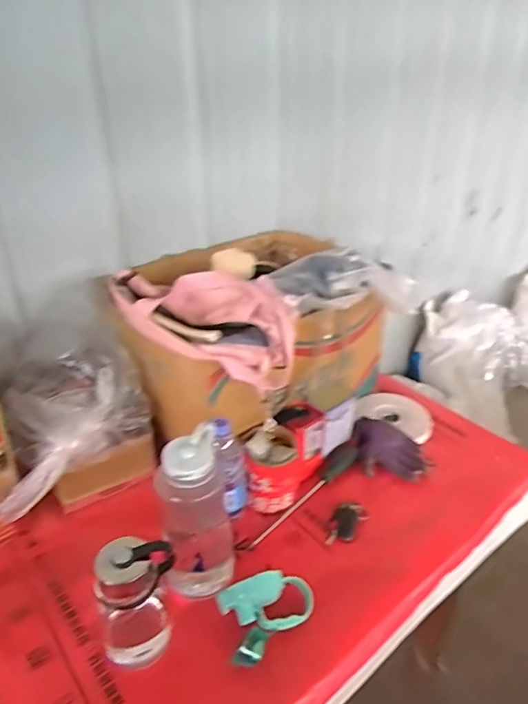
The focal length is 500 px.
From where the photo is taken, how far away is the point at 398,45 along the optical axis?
4.465 ft

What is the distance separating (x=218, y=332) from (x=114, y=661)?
18.75 inches

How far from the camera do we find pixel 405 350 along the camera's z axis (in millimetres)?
2039

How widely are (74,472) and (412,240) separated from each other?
143.1 centimetres

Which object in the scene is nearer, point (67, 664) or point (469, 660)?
point (67, 664)

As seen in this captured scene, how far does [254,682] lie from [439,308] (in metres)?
1.781

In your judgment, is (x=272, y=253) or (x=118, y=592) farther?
(x=272, y=253)

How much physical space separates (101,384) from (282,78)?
2.613 ft

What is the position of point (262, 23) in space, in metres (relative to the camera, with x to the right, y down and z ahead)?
(-0.004, -0.694, 1.051)

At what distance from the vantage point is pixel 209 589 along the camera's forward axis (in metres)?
0.747

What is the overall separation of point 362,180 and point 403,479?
3.142 ft

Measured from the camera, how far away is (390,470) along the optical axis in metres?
0.966

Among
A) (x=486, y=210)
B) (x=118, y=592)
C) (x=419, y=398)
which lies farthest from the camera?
(x=486, y=210)

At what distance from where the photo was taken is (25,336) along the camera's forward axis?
1062mm

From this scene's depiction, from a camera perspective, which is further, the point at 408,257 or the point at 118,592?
the point at 408,257

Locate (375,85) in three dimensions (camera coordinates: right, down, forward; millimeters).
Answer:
(305, -732, 1365)

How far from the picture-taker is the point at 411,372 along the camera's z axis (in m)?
2.137

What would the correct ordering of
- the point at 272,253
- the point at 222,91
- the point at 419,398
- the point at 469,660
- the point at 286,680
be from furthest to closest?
the point at 469,660 > the point at 272,253 > the point at 419,398 > the point at 222,91 > the point at 286,680

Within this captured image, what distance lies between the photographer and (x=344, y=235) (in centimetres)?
156.6

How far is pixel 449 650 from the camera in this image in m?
1.823

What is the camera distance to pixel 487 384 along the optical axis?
2.044 meters

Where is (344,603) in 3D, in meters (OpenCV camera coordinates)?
(0.123, 0.384, 0.759)

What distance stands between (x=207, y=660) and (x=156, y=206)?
89.3 cm
